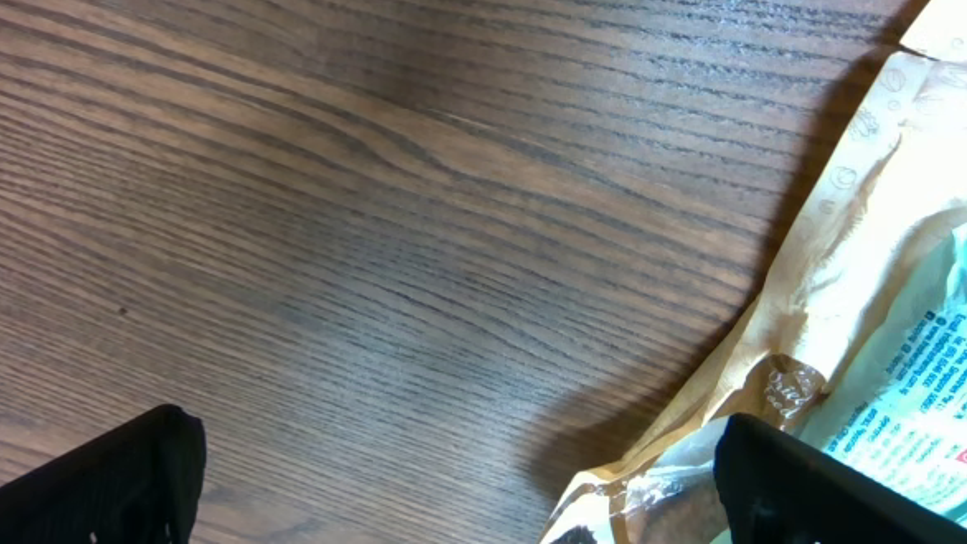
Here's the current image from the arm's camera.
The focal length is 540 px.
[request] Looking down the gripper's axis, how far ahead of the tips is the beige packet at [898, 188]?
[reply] around 5.0 cm
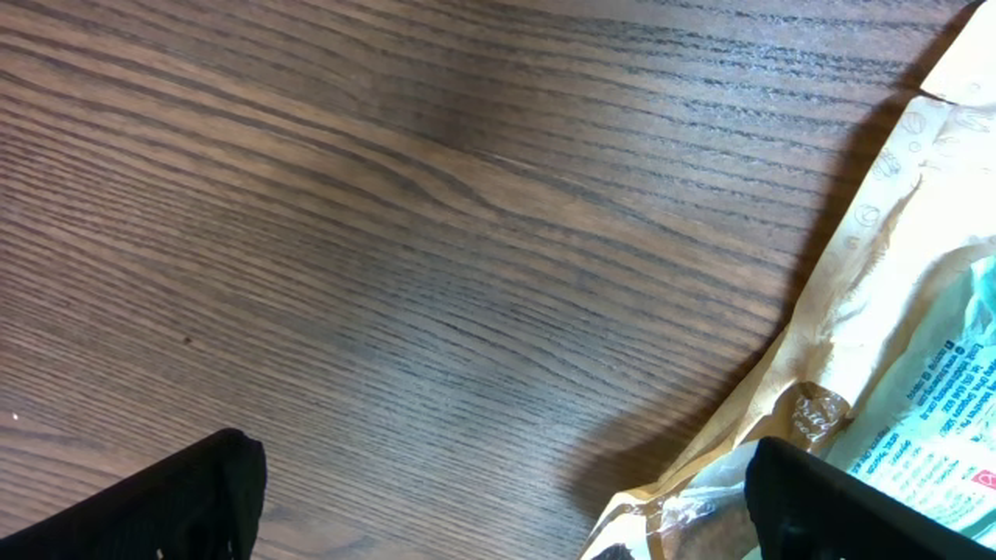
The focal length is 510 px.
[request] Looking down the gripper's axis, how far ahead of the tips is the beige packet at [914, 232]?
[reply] around 4.9 cm
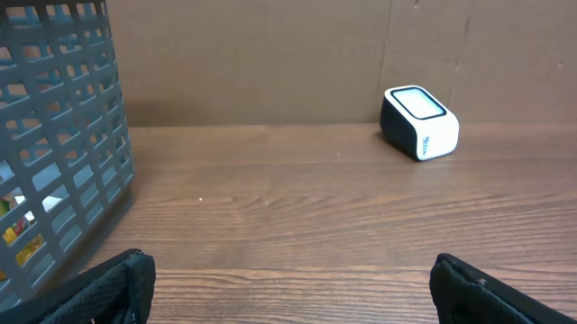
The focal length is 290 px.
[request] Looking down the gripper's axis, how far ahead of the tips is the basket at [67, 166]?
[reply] around 15.5 cm
